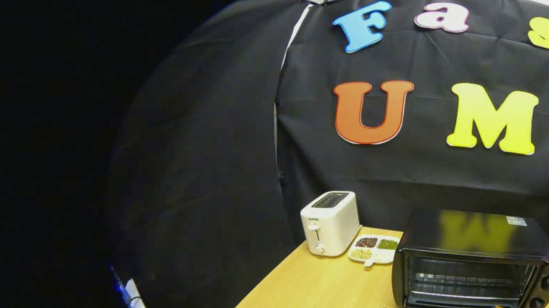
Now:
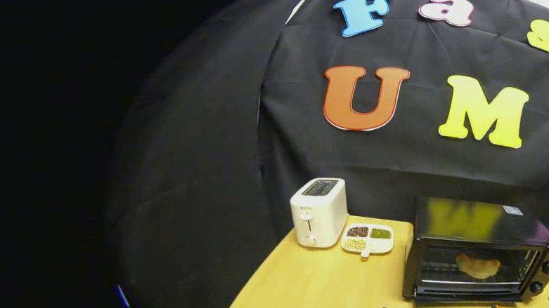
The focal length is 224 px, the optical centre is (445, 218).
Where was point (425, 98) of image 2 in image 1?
[431, 109]
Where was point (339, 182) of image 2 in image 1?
[349, 194]
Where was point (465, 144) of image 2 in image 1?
[475, 153]
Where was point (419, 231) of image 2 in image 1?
[406, 242]
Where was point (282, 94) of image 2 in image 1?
[296, 112]
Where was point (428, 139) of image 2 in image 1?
[437, 150]
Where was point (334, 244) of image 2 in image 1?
[342, 253]
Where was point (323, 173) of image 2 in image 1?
[338, 186]
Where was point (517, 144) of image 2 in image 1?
[530, 150]
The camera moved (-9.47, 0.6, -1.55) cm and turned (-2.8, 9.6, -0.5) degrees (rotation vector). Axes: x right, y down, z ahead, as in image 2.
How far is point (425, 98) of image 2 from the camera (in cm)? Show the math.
Same point in image 1: (431, 109)
Lens distortion: too large to triangulate
Depth ~ 71.9 cm
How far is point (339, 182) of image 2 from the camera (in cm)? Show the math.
Same point in image 1: (349, 194)
Lens distortion: too large to triangulate
Depth ~ 67.2 cm
